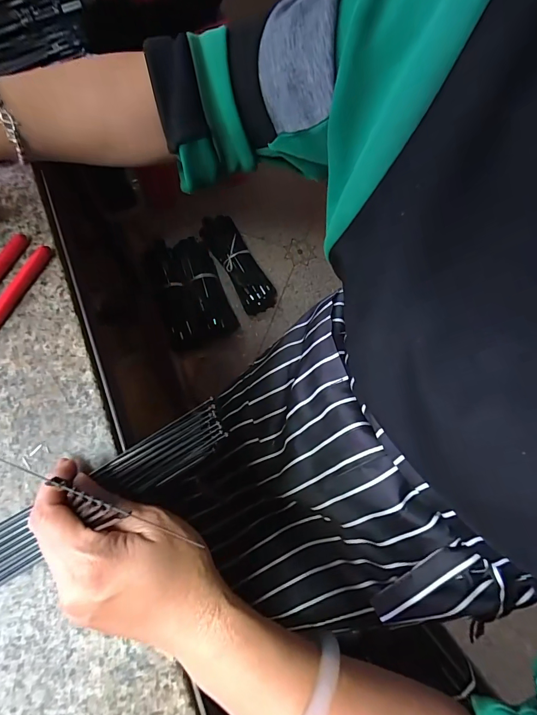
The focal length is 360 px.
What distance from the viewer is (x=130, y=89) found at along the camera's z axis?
248 mm

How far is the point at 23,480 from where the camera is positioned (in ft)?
0.86

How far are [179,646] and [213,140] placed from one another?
332 millimetres

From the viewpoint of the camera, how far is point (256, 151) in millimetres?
293

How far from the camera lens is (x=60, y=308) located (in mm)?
298

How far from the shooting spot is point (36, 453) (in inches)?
10.50

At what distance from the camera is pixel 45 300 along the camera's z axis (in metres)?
0.30

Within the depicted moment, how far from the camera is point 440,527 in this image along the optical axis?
29.8 centimetres

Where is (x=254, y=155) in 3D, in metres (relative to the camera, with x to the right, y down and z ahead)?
(-0.012, -0.172, 0.296)

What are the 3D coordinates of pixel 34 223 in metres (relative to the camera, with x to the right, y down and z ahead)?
(-0.216, -0.125, 0.319)

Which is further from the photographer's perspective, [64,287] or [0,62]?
[0,62]

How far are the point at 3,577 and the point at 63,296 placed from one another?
20.7cm

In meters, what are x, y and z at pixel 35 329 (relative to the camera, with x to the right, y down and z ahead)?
(-0.193, -0.024, 0.292)

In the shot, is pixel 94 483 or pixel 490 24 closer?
pixel 490 24

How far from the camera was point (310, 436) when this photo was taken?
14.38 inches

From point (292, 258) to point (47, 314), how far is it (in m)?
1.00

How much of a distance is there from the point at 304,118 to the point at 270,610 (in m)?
0.48

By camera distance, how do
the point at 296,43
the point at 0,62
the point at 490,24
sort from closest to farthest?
the point at 490,24, the point at 296,43, the point at 0,62

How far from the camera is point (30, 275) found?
11.85 inches

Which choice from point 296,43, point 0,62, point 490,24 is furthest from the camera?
point 0,62

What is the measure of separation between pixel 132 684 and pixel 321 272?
1098 millimetres

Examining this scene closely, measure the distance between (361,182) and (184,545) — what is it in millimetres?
255

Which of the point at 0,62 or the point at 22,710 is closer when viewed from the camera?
the point at 22,710
